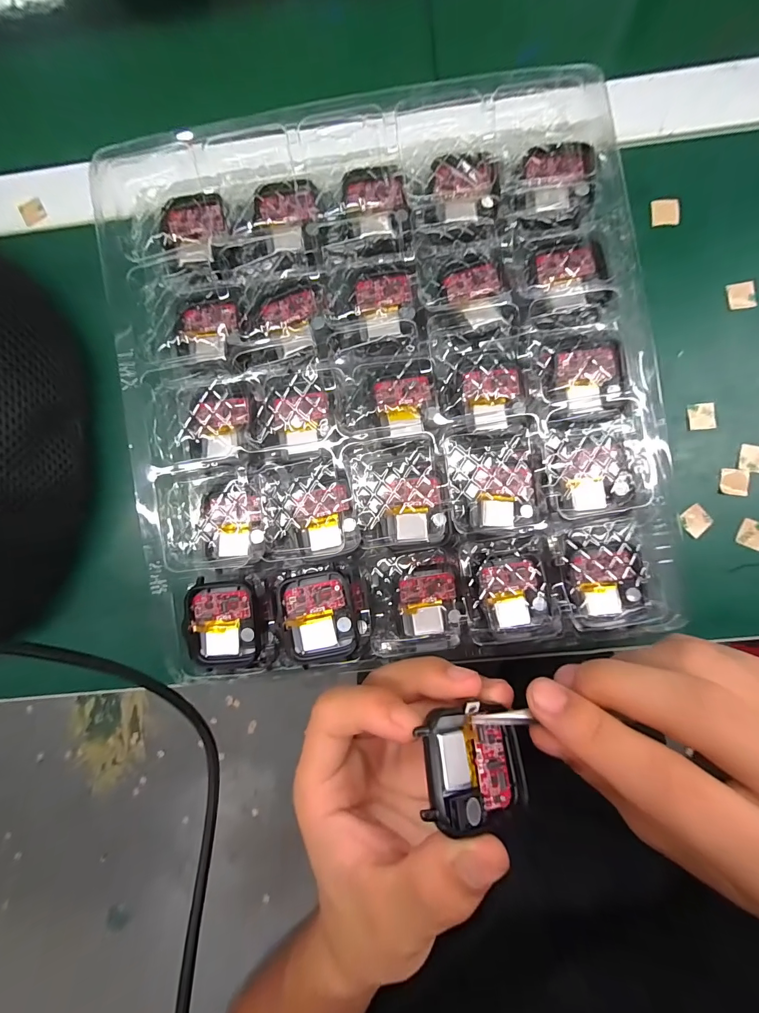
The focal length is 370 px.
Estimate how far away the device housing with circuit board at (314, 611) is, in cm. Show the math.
Edges: (318, 572), (318, 661)
Real size ≈ 4.5 cm
Apparent size = 661 - 572 = 89 px
Depth = focal length · real size / apparent size = 370 · 4.5 / 89 = 18.7 cm
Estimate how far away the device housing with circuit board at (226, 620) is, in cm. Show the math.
Edges: (226, 582), (226, 668)
Real size ≈ 4.5 cm
Apparent size = 668 - 582 = 86 px
Depth = focal length · real size / apparent size = 370 · 4.5 / 86 = 19.4 cm
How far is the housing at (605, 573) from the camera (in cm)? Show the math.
Edges: (603, 527), (603, 618)
Real size ≈ 4.7 cm
Apparent size = 618 - 527 = 91 px
Depth = focal length · real size / apparent size = 370 · 4.7 / 91 = 19.1 cm
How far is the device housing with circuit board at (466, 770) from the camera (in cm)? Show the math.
Edges: (473, 701), (473, 837)
Real size ≈ 5.0 cm
Apparent size = 837 - 701 = 136 px
Depth = focal length · real size / apparent size = 370 · 5.0 / 136 = 13.6 cm
